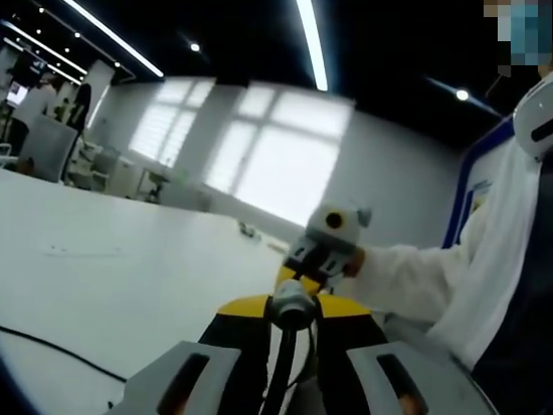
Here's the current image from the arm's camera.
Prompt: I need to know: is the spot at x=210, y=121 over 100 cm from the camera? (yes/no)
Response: yes

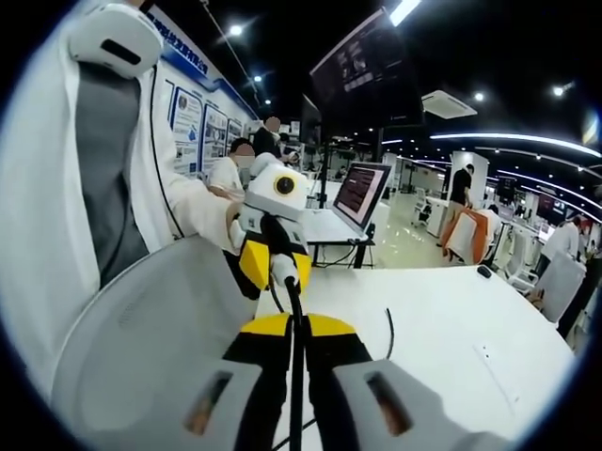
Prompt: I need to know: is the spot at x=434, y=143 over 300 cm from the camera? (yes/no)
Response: yes

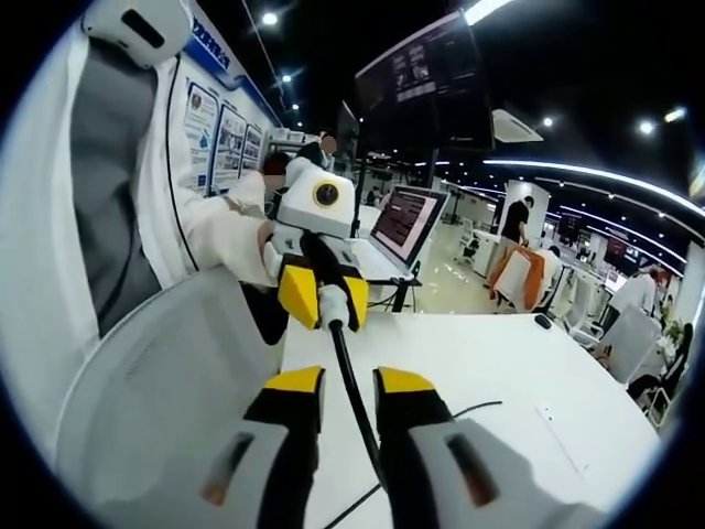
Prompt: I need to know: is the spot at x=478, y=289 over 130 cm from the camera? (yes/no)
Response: yes

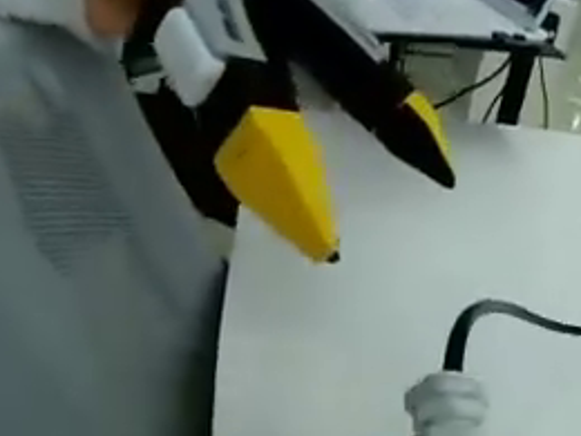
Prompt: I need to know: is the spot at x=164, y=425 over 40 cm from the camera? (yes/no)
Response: no

